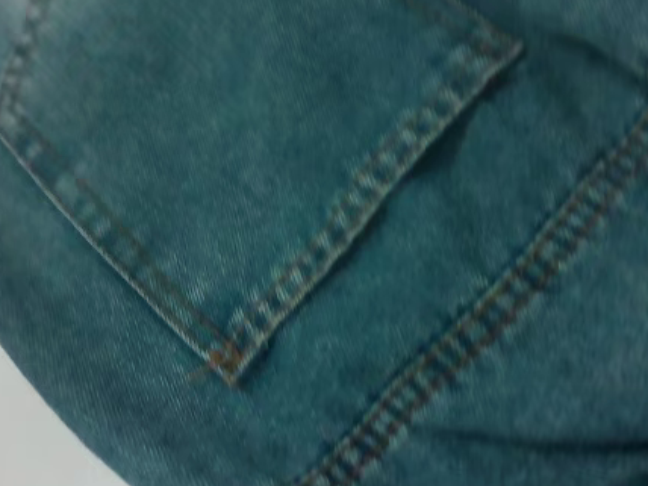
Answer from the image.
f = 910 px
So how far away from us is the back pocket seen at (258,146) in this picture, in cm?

About 25.8 cm from the camera.

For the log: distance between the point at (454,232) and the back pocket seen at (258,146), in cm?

I'd say 6.2 cm.

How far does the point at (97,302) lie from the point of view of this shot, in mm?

Estimated at 262 mm.

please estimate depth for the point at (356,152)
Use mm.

Close to 248 mm.

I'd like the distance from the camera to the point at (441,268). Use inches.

Approximately 9.2 in.

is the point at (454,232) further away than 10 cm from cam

Yes

